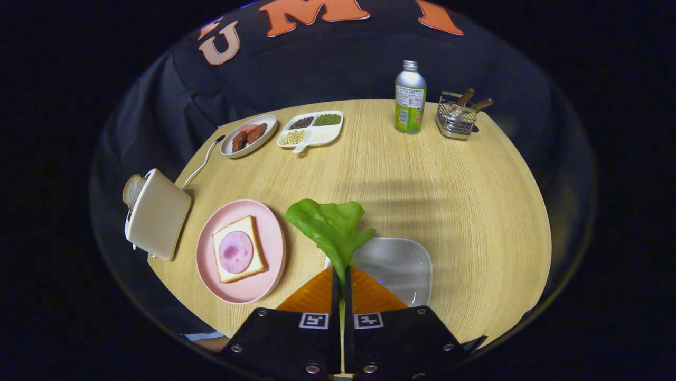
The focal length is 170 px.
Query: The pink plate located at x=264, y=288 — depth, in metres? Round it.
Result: roughly 0.20m
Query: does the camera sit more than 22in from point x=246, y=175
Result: no
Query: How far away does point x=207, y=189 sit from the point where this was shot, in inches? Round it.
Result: roughly 15in
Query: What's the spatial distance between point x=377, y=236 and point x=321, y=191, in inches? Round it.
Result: roughly 5in
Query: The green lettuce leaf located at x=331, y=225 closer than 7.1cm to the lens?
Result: no
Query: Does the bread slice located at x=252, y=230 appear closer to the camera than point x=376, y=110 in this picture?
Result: yes
